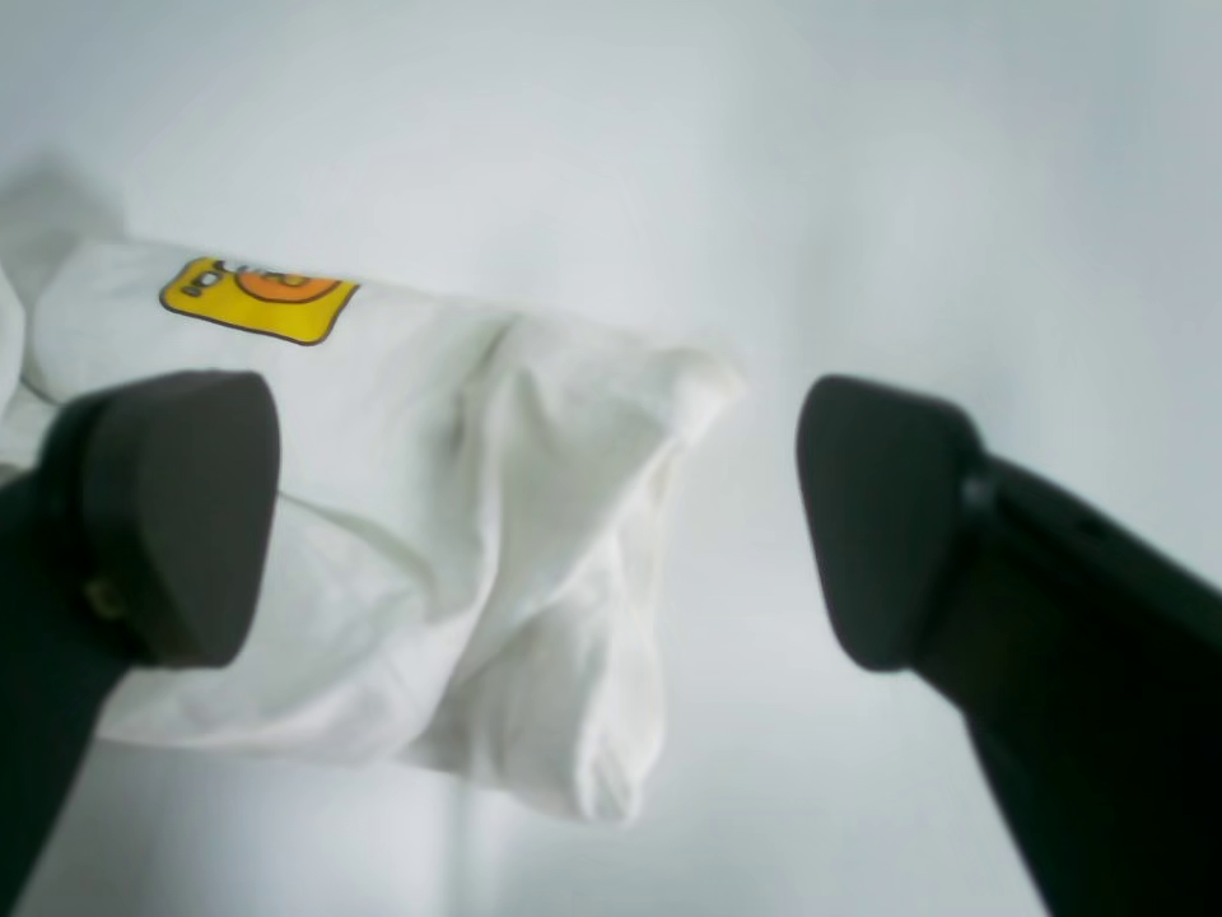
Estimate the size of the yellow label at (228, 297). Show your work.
Real span: about 7.9 cm
Opposite edges: (164, 287), (339, 315)
Span in pixels = sqrt((339 - 164)^2 + (315 - 287)^2) = 177 px
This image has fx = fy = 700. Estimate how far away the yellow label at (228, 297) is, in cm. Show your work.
Distance = focal length * real span / span in pixels = 700 * 7.9 / 177 = 31.2 cm
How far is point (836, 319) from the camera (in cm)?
29.0
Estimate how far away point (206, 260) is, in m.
0.306
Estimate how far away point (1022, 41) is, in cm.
31.3
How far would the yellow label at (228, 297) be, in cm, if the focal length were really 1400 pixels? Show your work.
Distance = focal length * real span / span in pixels = 1400 * 7.9 / 177 = 62.5 cm
